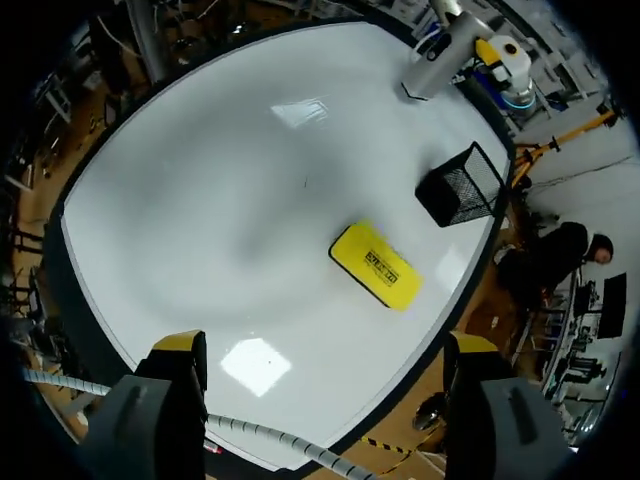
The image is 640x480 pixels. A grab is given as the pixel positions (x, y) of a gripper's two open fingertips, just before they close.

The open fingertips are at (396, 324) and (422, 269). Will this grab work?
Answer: No

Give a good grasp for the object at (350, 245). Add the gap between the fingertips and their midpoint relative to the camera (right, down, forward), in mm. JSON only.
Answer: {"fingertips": [[361, 300], [394, 245]], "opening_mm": 77, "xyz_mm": [62, 32, 238]}

